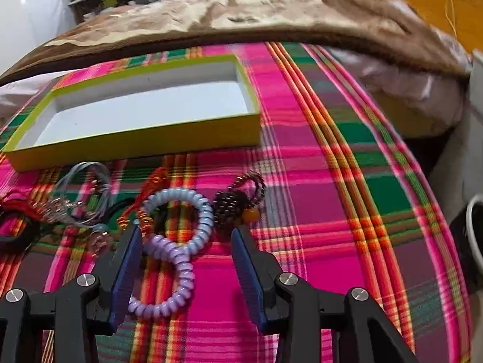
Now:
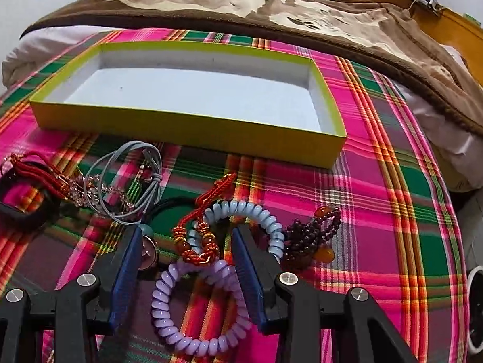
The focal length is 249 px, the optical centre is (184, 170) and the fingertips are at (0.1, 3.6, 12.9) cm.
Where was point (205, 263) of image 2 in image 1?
[142, 239]
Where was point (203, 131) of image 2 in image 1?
[144, 141]
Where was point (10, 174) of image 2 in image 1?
out of view
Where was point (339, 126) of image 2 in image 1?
[256, 105]
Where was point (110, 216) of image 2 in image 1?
[77, 224]
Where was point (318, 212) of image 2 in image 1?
[236, 180]
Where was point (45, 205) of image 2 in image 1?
[28, 228]
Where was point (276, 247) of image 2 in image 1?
[205, 217]
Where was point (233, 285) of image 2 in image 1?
[176, 258]
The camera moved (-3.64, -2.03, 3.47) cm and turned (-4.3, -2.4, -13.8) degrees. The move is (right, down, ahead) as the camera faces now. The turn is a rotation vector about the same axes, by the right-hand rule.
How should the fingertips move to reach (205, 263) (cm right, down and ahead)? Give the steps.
Match in image 1: (142, 239)
Lens distortion: too large to triangulate
Estimated depth ≈ 11.1 cm
Right of the camera ≈ 1.0 cm
Down from the camera ≈ 4.4 cm
Offset = (right, down, depth) - fingertips = (1.0, 4.4, 11.1) - (0.1, 3.6, 12.9) = (0.9, 0.8, -1.8) cm
Between the fingers? yes
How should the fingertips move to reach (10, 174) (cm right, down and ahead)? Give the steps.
Match in image 1: out of view, so can't triangulate
Estimated depth ≈ 17.1 cm
Right of the camera ≈ -14.5 cm
Down from the camera ≈ 0.4 cm
Offset = (right, down, depth) - fingertips = (-14.5, 0.4, 17.1) - (0.1, 3.6, 12.9) = (-14.6, -3.2, 4.2) cm
Between the fingers? no
